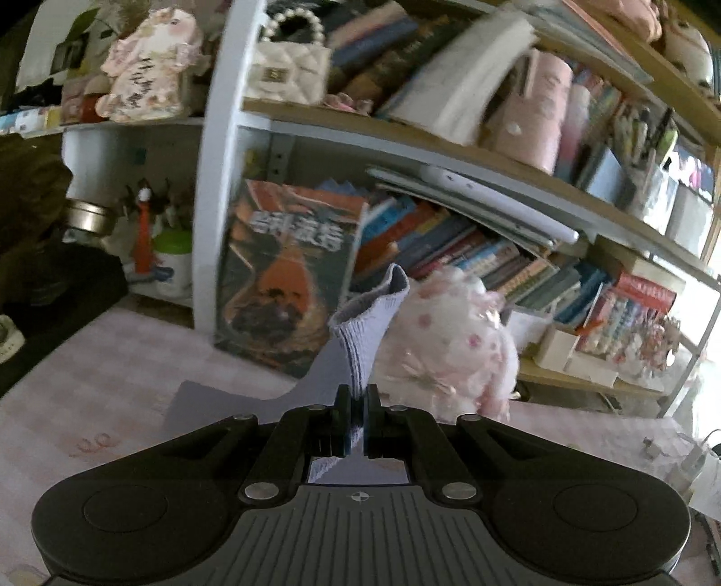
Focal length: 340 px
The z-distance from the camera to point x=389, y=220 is 46.9 cm.
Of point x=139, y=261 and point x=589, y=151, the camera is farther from point x=139, y=261.
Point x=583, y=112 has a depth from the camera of 33.3 cm.
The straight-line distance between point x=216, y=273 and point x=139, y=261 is 16.1 cm.
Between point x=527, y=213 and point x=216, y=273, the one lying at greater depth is point x=216, y=273.
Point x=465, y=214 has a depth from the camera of 41.4 cm.
